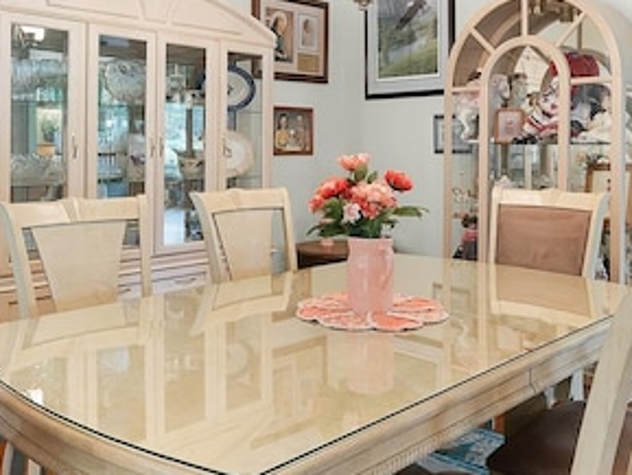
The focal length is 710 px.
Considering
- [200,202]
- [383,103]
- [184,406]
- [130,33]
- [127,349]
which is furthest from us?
[383,103]

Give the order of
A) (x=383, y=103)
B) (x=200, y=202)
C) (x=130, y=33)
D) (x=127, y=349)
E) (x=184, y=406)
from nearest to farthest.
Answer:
(x=184, y=406) < (x=127, y=349) < (x=200, y=202) < (x=130, y=33) < (x=383, y=103)

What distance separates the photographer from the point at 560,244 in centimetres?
259

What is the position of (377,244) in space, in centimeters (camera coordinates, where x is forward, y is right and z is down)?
(174, 15, 1)

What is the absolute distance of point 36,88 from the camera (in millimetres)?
2871

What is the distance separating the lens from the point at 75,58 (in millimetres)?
2910

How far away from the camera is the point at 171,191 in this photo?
3.39 meters

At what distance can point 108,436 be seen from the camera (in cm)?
111

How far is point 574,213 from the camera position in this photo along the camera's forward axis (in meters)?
2.59

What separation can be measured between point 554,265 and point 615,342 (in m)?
1.78

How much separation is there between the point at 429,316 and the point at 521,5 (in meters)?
2.29

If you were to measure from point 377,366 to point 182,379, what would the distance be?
0.37 meters

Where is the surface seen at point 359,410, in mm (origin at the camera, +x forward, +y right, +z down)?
(1200, 72, 277)

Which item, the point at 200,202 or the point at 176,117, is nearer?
the point at 200,202

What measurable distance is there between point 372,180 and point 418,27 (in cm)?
273

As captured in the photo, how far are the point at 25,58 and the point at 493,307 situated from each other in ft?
6.82

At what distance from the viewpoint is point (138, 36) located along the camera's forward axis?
122 inches

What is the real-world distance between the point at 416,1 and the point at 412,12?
72 millimetres

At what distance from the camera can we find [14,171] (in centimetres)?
284

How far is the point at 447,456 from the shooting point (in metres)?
2.82

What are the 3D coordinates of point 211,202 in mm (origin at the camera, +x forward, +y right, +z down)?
(2514, -373, -131)

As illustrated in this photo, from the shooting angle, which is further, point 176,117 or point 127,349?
point 176,117

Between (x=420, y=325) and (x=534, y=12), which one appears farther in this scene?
(x=534, y=12)
